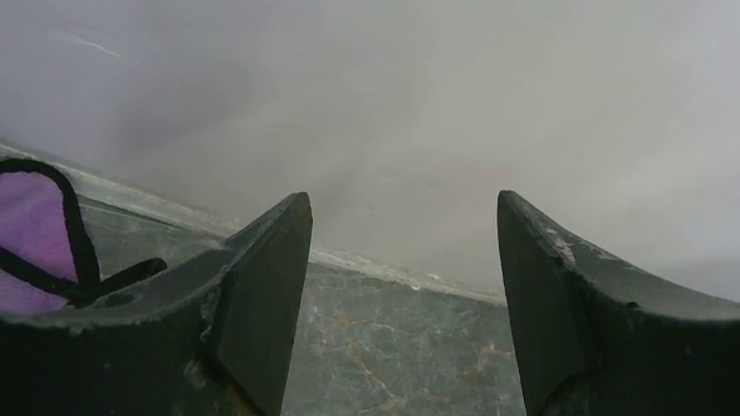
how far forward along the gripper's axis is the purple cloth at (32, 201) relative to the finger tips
0.069 metres.

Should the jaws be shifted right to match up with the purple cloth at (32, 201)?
No.

